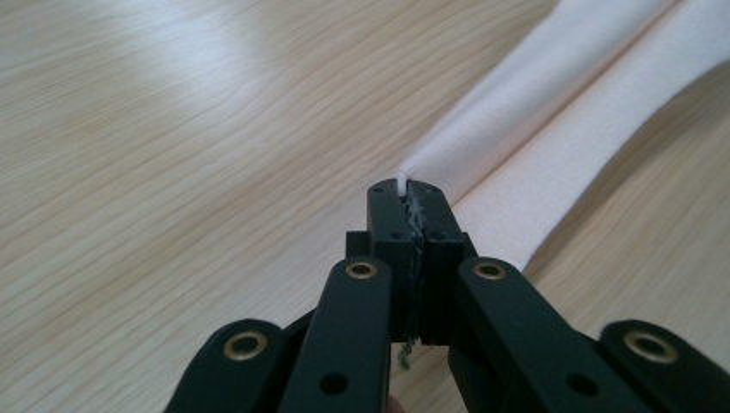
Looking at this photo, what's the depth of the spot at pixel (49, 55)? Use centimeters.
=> Somewhere near 18.4 cm.
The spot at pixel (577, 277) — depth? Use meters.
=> The camera is 0.127 m from the spot at pixel (577, 277).
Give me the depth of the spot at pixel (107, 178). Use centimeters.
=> Looks like 14.8 cm.
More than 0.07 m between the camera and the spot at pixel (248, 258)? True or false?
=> True
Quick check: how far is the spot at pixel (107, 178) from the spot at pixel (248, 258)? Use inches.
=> Estimated: 2.8 in.
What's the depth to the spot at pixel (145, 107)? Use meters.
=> Close to 0.167 m.
